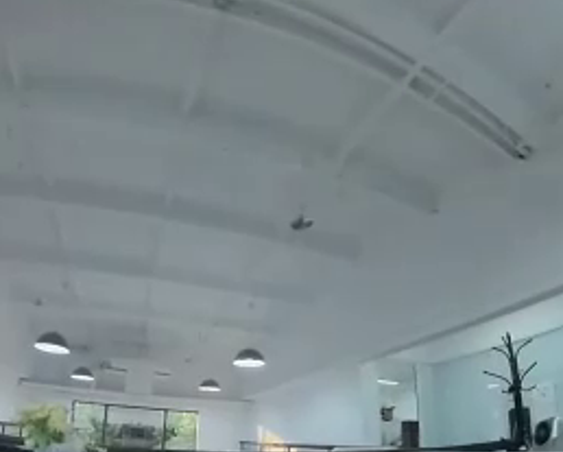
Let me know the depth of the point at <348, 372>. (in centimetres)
464.2cm

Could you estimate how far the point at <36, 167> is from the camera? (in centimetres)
311.9cm

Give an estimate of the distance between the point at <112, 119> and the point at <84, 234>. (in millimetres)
2168mm

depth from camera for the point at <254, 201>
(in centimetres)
404.4cm

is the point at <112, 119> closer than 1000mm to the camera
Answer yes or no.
no

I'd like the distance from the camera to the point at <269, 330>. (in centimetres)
633.0cm

